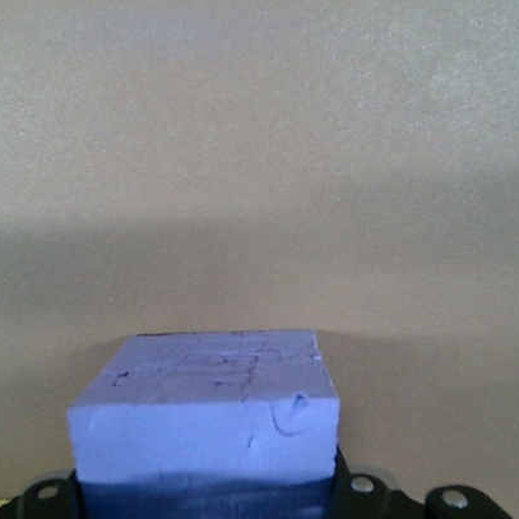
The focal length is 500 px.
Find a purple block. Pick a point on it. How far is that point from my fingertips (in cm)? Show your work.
Where the fingertips would meet: at (219, 435), depth ≈ 16.4 cm
Purple block: at (204, 431), depth ≈ 11.0 cm
Forward = object depth - fingertip depth = 11.0 - 16.4 = -5.4 cm
Right of the fingertips ≈ 0.0 cm
Down from the fingertips ≈ -2.0 cm
Distance = sqrt(forward^2 + right^2 + down^2) = sqrt((-5.4)^2 + 0.0^2 + (-2.0)^2) = 5.8 cm
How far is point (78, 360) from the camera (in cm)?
17.1
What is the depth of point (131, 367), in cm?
13.3
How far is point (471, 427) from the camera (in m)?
0.17
